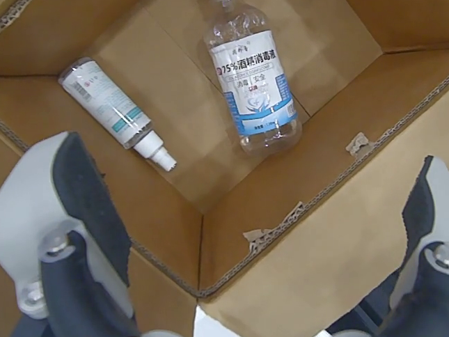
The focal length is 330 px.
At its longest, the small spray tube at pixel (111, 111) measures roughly 6 in.
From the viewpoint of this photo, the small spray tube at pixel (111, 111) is 13 in away.
